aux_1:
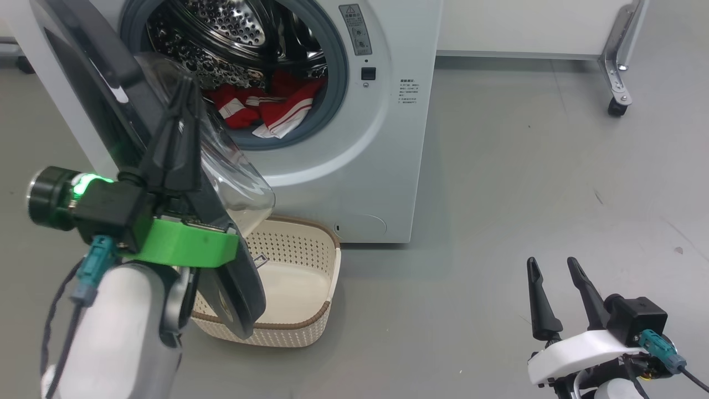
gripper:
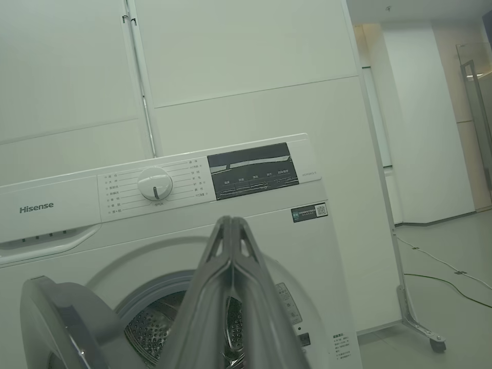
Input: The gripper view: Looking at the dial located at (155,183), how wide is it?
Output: 0.052 m.
